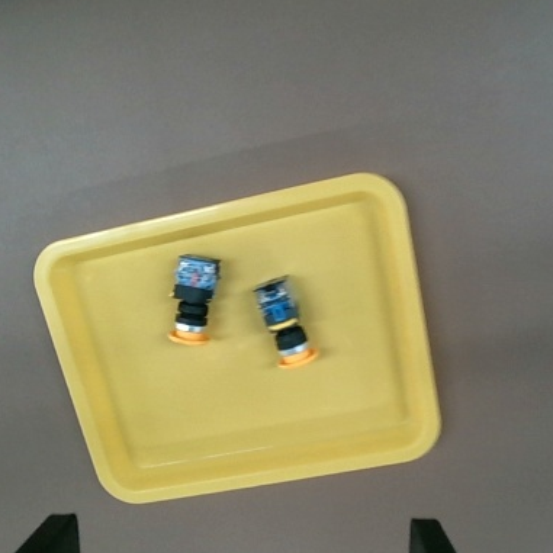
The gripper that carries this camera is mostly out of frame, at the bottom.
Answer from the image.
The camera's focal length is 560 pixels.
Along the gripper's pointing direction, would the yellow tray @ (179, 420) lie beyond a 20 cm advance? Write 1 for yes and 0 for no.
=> 1
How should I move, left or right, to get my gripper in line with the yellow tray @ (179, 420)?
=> left
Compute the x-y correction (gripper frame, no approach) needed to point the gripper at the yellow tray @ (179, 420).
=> left: 9.4 cm / down: 7.9 cm
